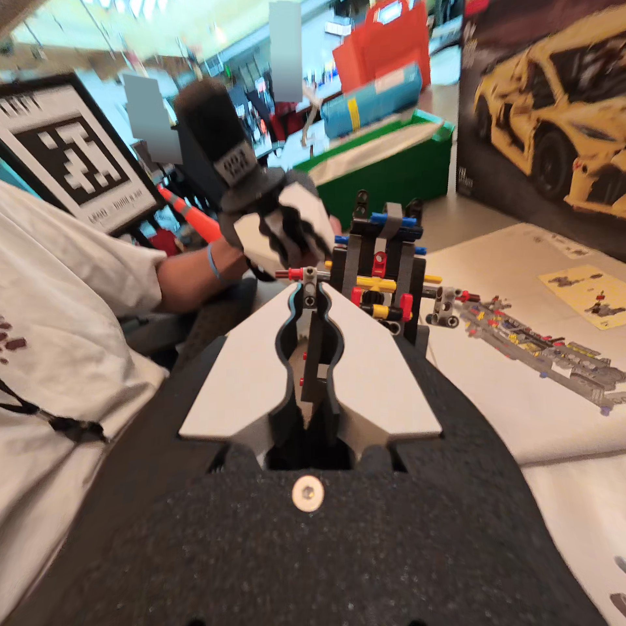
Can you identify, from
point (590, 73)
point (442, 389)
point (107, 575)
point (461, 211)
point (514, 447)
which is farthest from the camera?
point (461, 211)

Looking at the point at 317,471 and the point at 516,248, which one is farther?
the point at 516,248

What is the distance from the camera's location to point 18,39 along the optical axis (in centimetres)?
386.2

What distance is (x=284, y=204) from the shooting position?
231 millimetres

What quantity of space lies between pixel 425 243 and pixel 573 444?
0.296 metres

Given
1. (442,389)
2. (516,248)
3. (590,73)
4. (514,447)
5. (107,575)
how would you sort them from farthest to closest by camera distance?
(516,248) > (590,73) > (514,447) > (442,389) > (107,575)

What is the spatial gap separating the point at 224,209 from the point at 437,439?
0.859 feet

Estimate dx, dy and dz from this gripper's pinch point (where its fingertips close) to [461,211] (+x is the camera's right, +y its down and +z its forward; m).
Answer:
(0.237, -0.146, 0.264)

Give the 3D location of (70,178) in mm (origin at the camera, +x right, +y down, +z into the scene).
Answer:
(-535, -297, 579)

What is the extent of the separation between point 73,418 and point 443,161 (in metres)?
0.610

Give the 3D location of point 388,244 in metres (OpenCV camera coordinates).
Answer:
(0.044, -0.040, 0.154)

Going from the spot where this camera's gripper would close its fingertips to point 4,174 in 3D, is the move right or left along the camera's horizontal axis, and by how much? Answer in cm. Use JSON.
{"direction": "left", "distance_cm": 216.5}

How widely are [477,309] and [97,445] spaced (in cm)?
45.0

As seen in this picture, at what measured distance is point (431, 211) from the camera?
17.69 inches

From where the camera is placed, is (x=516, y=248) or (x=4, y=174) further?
(x=4, y=174)

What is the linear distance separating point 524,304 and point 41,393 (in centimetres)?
50.4

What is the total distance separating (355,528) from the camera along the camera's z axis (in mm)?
45

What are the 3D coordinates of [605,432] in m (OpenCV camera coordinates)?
(0.179, 0.073, 0.161)

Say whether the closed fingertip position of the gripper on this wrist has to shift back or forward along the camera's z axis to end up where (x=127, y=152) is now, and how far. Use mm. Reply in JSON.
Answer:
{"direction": "forward", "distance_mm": 521}

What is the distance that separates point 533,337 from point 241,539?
27.5cm

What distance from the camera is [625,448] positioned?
15.9 centimetres

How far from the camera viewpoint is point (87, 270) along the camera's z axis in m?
0.378

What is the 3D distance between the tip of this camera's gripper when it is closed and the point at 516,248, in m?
0.304

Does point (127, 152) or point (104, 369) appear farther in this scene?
point (127, 152)

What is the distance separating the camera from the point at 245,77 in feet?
15.611

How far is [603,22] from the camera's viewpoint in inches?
7.94

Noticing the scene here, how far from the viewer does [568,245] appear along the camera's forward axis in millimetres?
293
